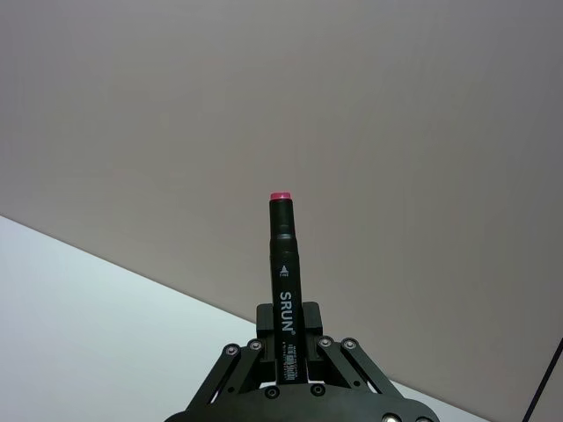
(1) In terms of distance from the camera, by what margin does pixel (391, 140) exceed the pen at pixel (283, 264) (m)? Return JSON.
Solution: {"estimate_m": 0.180}
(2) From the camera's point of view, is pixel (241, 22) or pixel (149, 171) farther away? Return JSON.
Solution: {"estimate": "pixel (149, 171)"}
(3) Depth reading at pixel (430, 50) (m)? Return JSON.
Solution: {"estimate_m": 0.303}
